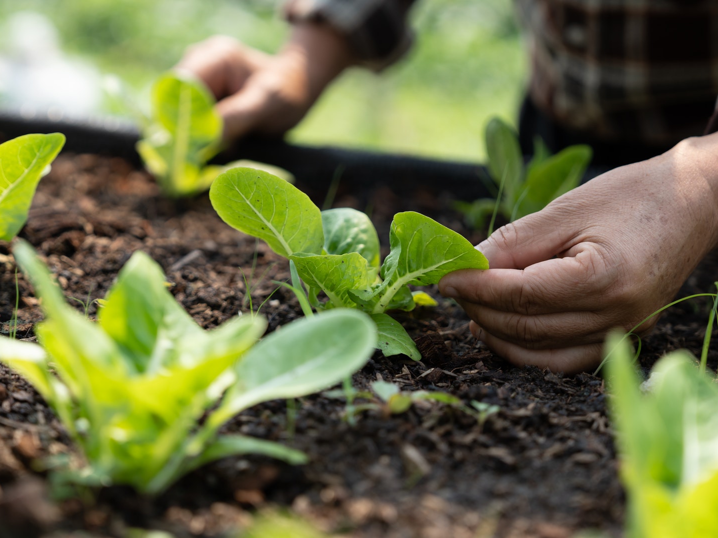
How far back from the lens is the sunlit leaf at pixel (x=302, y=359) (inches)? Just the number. 16.7
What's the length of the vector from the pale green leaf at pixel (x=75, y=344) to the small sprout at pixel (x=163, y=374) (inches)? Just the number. 1.6
